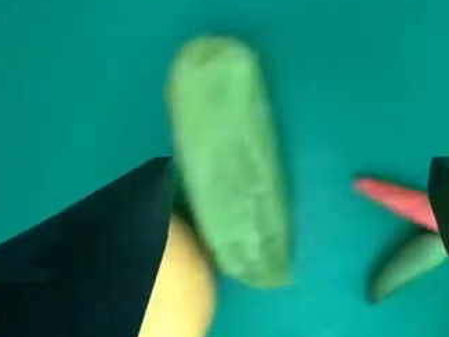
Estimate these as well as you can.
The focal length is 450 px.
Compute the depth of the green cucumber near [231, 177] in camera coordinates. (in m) 0.191 m
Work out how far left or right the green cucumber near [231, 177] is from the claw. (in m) 0.027 m to the left
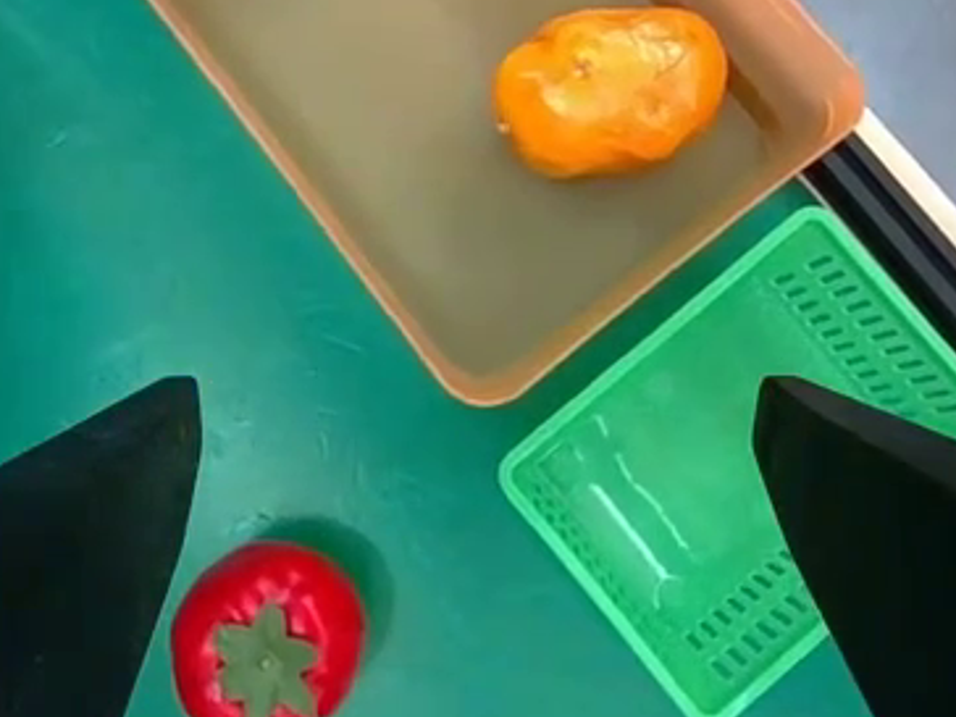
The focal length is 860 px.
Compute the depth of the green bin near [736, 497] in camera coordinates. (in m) 0.343 m
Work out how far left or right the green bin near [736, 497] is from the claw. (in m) 0.117 m to the right
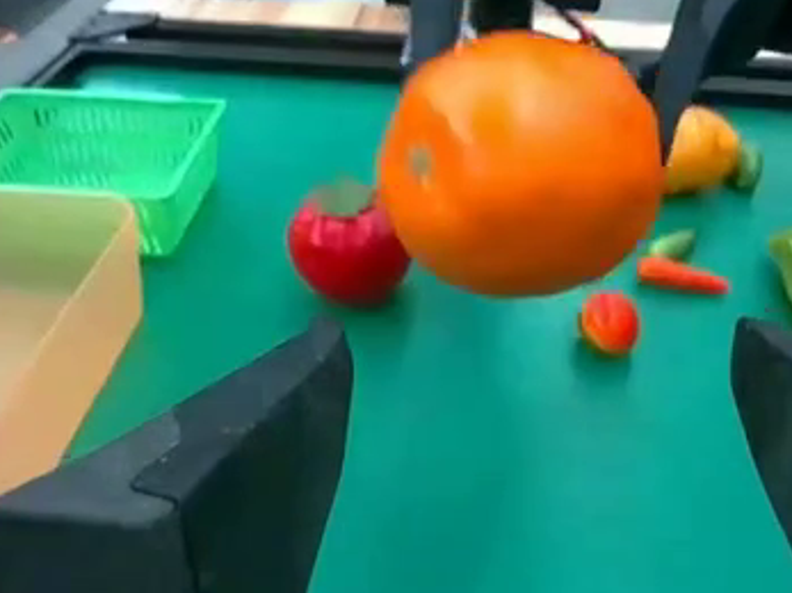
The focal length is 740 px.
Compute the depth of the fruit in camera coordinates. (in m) 0.163 m
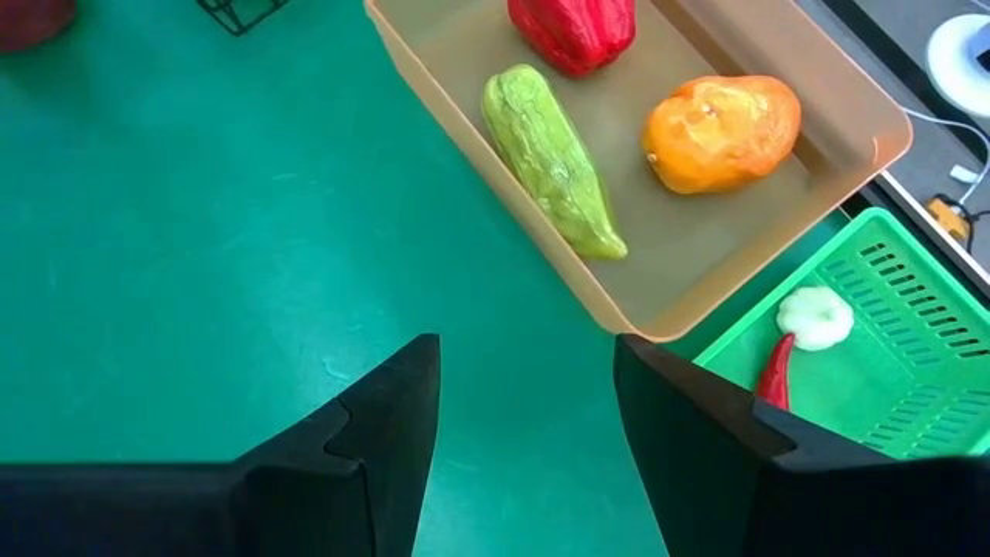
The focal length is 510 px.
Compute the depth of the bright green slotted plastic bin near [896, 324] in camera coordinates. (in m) 0.280 m
